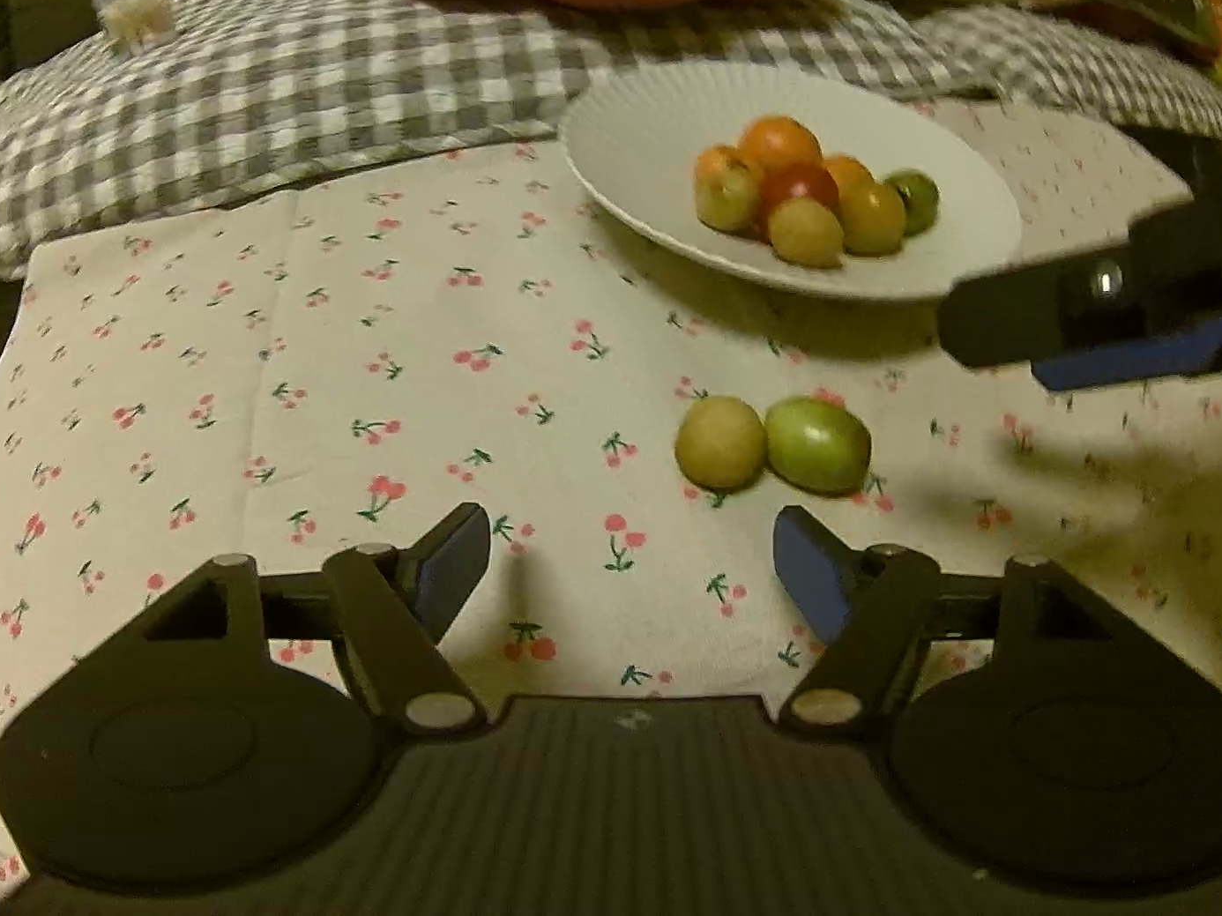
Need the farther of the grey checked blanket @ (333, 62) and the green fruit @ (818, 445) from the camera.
The grey checked blanket.
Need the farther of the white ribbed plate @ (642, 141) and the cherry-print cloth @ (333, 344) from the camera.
The white ribbed plate.
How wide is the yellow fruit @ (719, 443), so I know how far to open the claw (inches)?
1.1 in.
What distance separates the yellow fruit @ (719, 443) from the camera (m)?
0.184 m.
